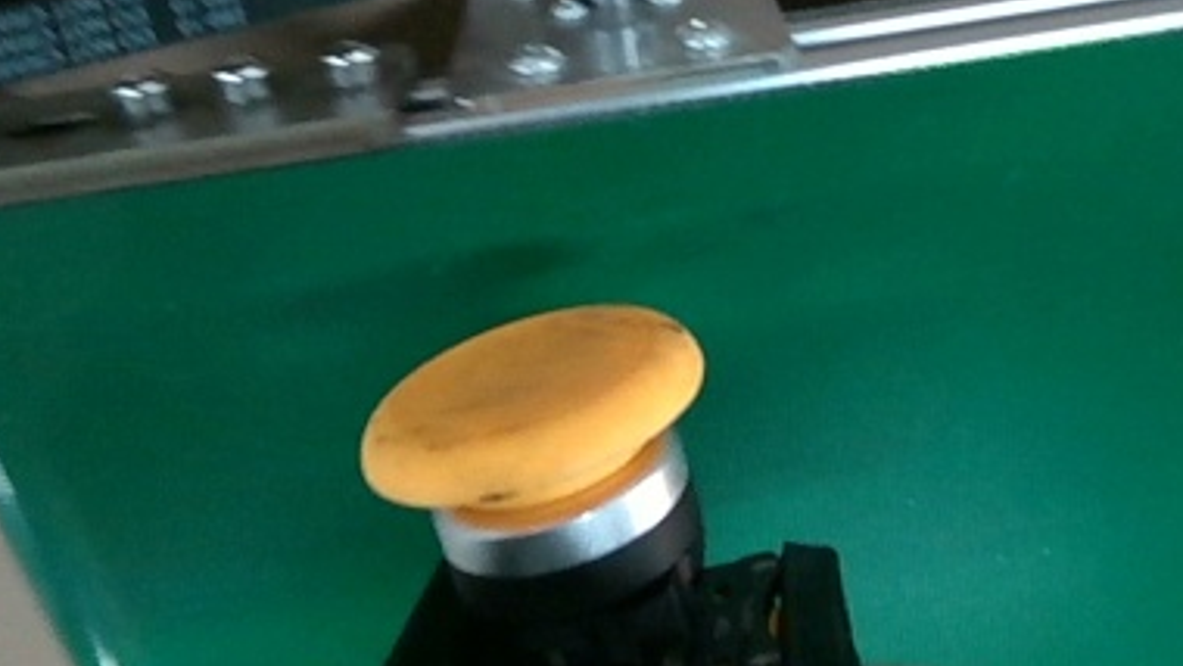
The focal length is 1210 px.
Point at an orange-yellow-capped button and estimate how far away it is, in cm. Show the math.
Location: (527, 415)
Opposite edges: (362, 466), (700, 360)
Size in the image = √((700 - 362)² + (466 - 360)²) = 354 px
Real size ≈ 3.8 cm
Depth = focal length · real size / size in the image = 1210 · 3.8 / 354 = 13.0 cm
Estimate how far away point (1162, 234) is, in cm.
18.6
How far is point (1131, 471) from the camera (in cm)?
20.6
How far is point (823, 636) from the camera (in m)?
0.14
